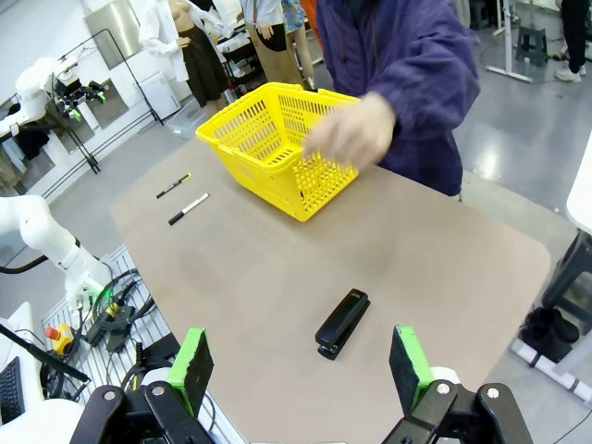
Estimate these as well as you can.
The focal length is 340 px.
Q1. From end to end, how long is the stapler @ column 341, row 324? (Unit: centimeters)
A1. Roughly 12.0 centimeters.

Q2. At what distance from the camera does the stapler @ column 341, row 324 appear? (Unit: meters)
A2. Roughly 0.500 meters.

